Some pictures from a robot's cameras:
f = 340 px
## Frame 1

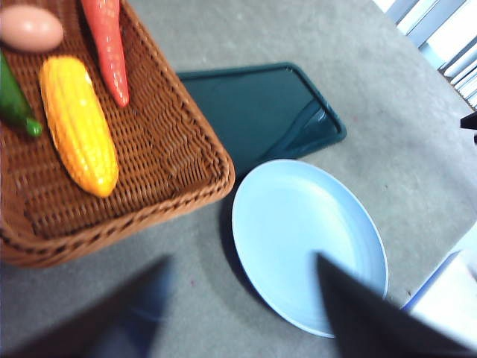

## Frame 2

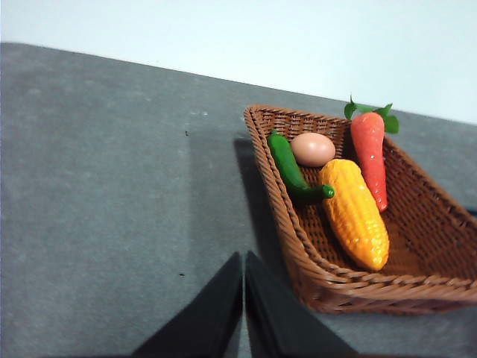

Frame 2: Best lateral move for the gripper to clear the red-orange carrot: left.
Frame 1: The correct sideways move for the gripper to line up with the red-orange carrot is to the left.
